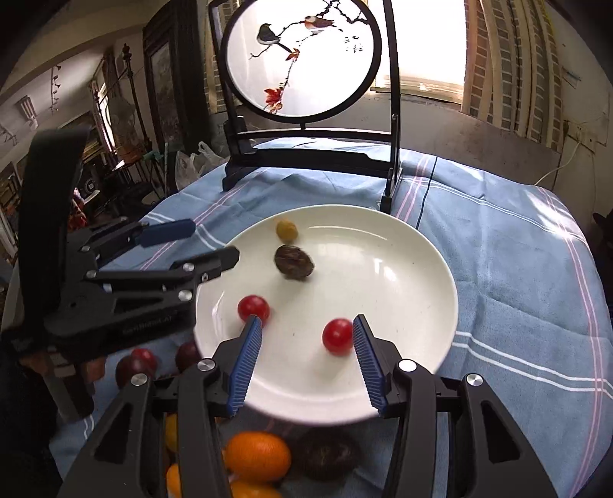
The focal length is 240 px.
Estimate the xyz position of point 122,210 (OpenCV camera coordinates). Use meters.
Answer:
(-2.454, -0.661, 2.355)

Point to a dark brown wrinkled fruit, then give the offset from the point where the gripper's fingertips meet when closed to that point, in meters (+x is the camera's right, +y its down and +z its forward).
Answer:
[294, 262], offset (-0.015, -0.034, 0.108)

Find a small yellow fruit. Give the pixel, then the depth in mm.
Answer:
(287, 230), 285 mm

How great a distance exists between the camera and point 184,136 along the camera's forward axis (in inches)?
50.19

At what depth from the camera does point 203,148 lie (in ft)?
3.647

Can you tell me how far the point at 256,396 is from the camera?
0.150 metres

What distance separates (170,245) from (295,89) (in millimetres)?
347

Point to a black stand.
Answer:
[303,57]

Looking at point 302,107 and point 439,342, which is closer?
point 439,342

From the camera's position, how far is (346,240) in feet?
0.949

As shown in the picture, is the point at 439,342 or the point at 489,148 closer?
the point at 439,342

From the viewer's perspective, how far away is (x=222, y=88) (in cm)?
37.7

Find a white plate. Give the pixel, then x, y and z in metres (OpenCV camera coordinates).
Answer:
(413, 268), at (0.115, 0.009, 0.239)

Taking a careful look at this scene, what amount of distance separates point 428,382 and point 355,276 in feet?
0.622

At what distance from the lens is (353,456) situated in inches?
4.55

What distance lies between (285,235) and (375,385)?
23.1 cm

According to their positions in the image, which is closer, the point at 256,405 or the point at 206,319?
the point at 256,405

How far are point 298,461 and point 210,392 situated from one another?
110mm

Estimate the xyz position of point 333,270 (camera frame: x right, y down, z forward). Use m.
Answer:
(0.028, 0.010, 0.262)

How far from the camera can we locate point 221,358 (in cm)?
8.1

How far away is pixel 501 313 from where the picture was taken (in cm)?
19.2
